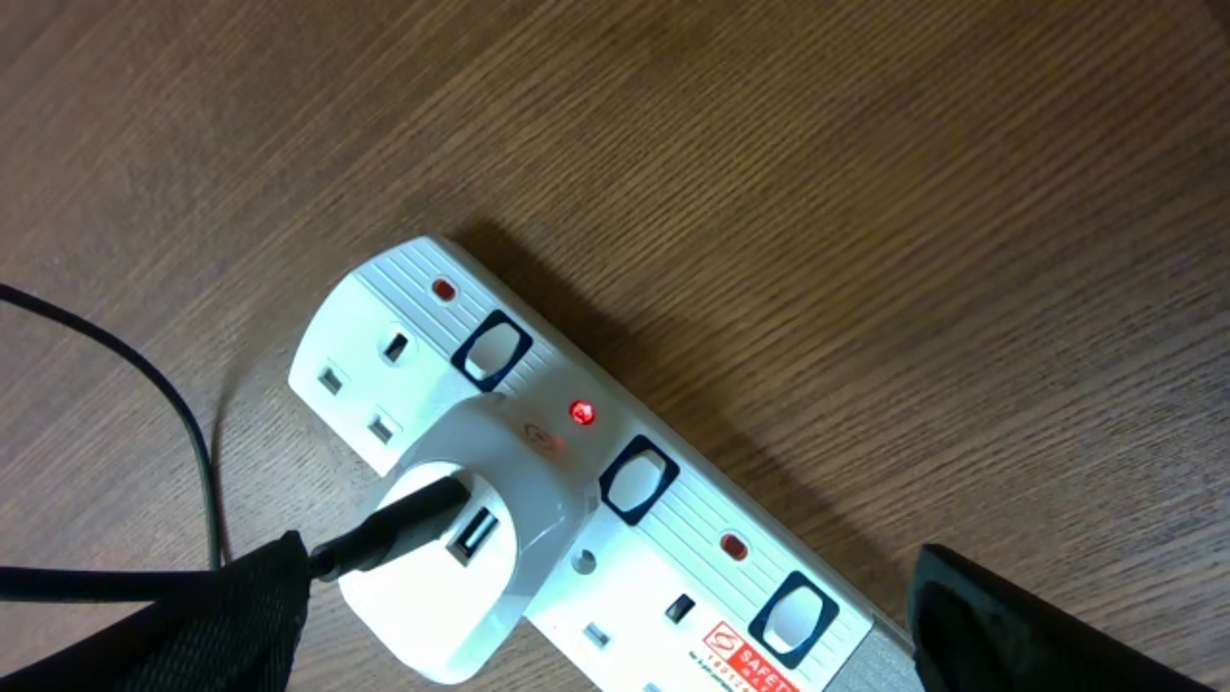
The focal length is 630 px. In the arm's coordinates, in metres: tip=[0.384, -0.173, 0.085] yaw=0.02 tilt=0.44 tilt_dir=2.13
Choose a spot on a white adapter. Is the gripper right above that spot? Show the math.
White adapter: pixel (471, 539)
Spot straight below the gripper: (676, 460)
Gap right in the picture ~ -0.040 m
Gap up in the picture ~ -0.012 m
Picture right, in the arm's axes = (cos(yaw), sin(yaw)) = (cos(0.02), sin(0.02)) = (1.000, 0.020)
Picture up, in the arm's axes = (-sin(yaw), cos(yaw)) = (-0.020, 1.000)
Move = gap right * picture right + gap up * picture up = -0.040 * (1.000, 0.020) + (-0.012) * (-0.020, 1.000) = (-0.040, -0.013) m
New position = tip + move = (0.384, -0.173) + (-0.040, -0.013) = (0.344, -0.186) m
Distance to move = sqrt((-0.040)**2 + (-0.013)**2) = 0.042 m
Lined up (within 0.02 m)? 0.042 >= 0.02, so no
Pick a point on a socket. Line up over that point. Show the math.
Socket: pixel (654, 558)
Spot straight below the gripper: (676, 460)
Gap right in the picture ~ -0.005 m
Gap up in the picture ~ -0.026 m
Picture right, in the arm's axes = (cos(yaw), sin(yaw)) = (cos(0.02), sin(0.02)) = (1.000, 0.020)
Picture up, in the arm's axes = (-sin(yaw), cos(yaw)) = (-0.020, 1.000)
Move = gap right * picture right + gap up * picture up = -0.005 * (1.000, 0.020) + (-0.026) * (-0.020, 1.000) = (-0.004, -0.026) m
New position = tip + move = (0.384, -0.173) + (-0.004, -0.026) = (0.380, -0.199) m
Distance to move = sqrt((-0.004)**2 + (-0.026)**2) = 0.026 m
Lined up before moving (within 0.02 m)? 0.026 >= 0.02, so no
